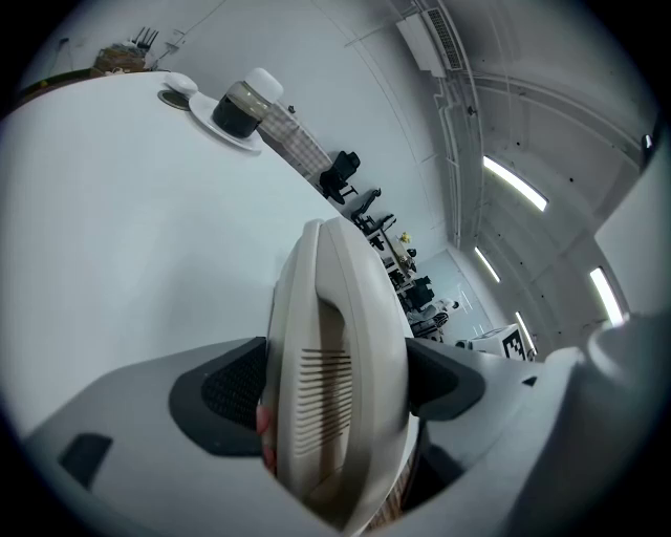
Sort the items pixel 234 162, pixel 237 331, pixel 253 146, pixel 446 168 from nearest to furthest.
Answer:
pixel 237 331
pixel 234 162
pixel 253 146
pixel 446 168

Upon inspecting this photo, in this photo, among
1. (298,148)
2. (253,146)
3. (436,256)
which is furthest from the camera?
(436,256)

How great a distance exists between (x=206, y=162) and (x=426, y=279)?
5.305 meters

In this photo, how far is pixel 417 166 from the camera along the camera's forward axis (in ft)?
9.575

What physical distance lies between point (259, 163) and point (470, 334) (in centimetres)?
576.7

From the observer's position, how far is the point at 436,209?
158.89 inches

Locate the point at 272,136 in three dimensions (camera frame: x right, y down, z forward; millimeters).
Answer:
(-632, -1266, 1242)

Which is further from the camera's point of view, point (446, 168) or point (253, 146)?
point (446, 168)

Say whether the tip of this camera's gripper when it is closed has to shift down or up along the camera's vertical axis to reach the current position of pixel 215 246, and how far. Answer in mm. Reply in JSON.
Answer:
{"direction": "up", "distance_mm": 67}

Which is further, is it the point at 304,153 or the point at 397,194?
the point at 397,194

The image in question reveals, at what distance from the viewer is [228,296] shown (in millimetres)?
96

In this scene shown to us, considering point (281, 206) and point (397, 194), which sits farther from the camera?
point (397, 194)

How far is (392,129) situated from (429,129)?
835 millimetres

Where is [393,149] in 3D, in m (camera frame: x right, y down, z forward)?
(1.122, -2.258, 2.579)

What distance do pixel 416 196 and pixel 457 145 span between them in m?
1.575

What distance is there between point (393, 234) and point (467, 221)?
2.334 meters

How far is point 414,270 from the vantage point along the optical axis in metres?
2.402

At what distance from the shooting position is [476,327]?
3.594 m

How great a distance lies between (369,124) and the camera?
2150mm

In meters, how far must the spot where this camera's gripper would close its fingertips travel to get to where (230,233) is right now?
0.129

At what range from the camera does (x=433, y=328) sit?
381.8 centimetres

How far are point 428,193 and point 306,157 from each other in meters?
3.465

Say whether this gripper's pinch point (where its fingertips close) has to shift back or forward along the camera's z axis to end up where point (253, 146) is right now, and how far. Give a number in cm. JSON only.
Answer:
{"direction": "forward", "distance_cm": 9.9}

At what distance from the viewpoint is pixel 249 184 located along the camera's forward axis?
0.564 feet

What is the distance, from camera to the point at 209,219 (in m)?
0.107

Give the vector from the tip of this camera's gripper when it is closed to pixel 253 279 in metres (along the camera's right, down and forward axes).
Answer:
(-0.076, -0.041, 0.011)

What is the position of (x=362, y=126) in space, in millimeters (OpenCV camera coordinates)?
(446, -2376, 2172)
